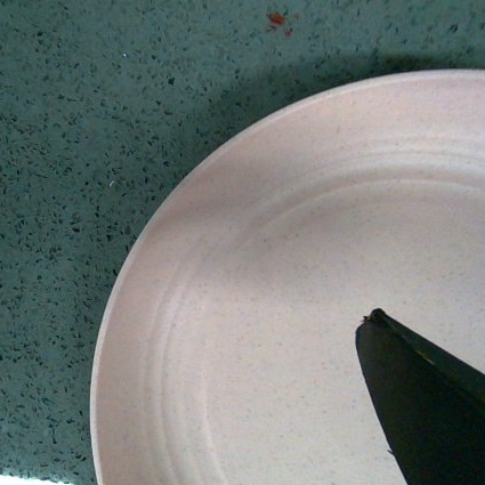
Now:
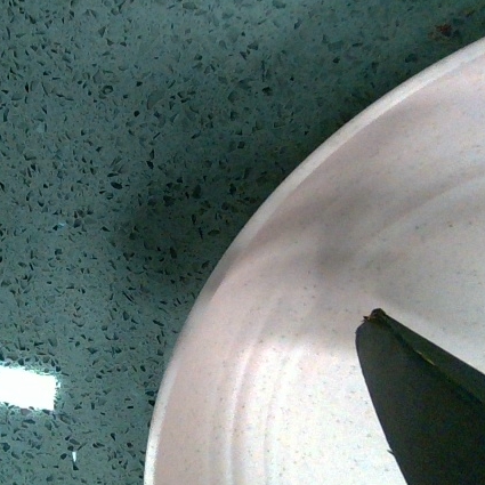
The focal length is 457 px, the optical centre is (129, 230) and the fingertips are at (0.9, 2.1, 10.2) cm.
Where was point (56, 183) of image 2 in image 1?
[37, 231]
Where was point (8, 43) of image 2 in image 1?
[6, 146]
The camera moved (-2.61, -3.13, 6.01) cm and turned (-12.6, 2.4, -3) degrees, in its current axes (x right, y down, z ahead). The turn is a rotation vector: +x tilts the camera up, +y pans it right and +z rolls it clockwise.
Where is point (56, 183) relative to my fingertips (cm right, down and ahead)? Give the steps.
In image 1: (37, 231)
Lens distortion: small
With the camera's turn undone = (37, 231) rotated by (12.6, -2.4, 3) degrees = (17, 123)
Shift in y = 123 − 183 = -60 px
Pixels from centre = 123 − 230 = -107 px
Depth = (focal length × move down − pixels from centre × move ahead) ÷ shift = (457 × (-3.13) − (-107) × 6.01) ÷ (-60) = (-1430.41 − (-643.07)) ÷ (-60) = -787.34 ÷ (-60) = 13.1 cm
Right of the camera = (x − centre x) × depth ÷ focal length = (56 − 129) × 13.1 ÷ 457 = -2.1 cm
Down from the camera = (y − centre y) × depth ÷ focal length = (183 − 230) × 13.1 ÷ 457 = -1.3 cm
From the fingertips = (right, down, depth) − fingertips = (-2.1, -1.3, 13.1) − (0.9, 2.1, 10.2) = (-3.0, -3.4, 2.9) cm
Would closing now pinch that exact spot? no
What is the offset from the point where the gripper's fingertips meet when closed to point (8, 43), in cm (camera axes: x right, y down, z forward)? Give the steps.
In image 1: (6, 146)
Lens distortion: small
With the camera's turn undone = (6, 146) rotated by (12.6, -2.4, 3) degrees = (-17, 26)
Shift in x = -17 − 8 = -25 px
Pixels from centre = -17 − 129 = -146 px
Depth = (focal length × move right − pixels from centre × move ahead) ÷ shift = (457 × (-2.61) − (-146) × 6.01) ÷ (-25) = (-1192.77 − (-877.46)) ÷ (-25) = -315.31 ÷ (-25) = 12.6 cm
Right of the camera = (x − centre x) × depth ÷ focal length = (8 − 129) × 12.6 ÷ 457 = -3.3 cm
Down from the camera = (y − centre y) × depth ÷ focal length = (43 − 230) × 12.6 ÷ 457 = -5.2 cm
From the fingertips = (right, down, depth) − fingertips = (-3.3, -5.2, 12.6) − (0.9, 2.1, 10.2) = (-4.2, -7.3, 2.4) cm
Would closing now pinch that exact spot? no
